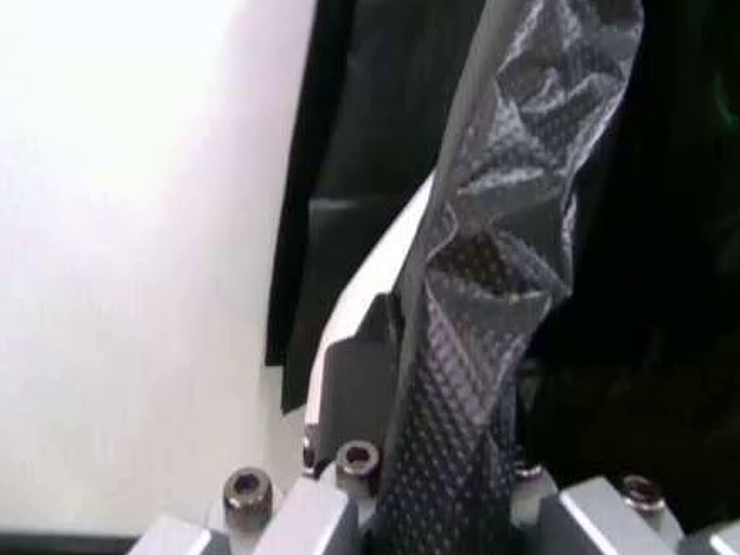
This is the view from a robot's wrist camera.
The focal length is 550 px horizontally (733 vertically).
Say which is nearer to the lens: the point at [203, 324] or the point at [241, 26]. point at [241, 26]
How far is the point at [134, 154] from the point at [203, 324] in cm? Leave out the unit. 10.1
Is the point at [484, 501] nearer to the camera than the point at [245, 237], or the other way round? point at [484, 501]
